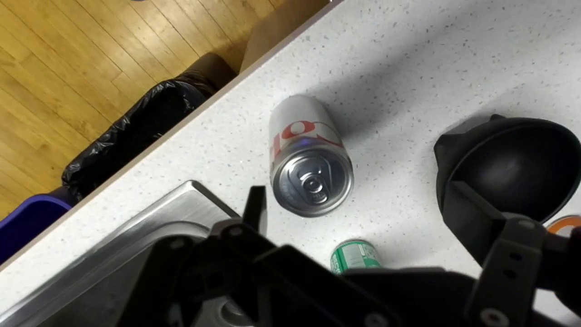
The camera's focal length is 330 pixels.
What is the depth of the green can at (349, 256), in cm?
36.4
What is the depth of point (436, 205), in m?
0.369
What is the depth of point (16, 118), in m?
1.158
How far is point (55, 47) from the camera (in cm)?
105.9
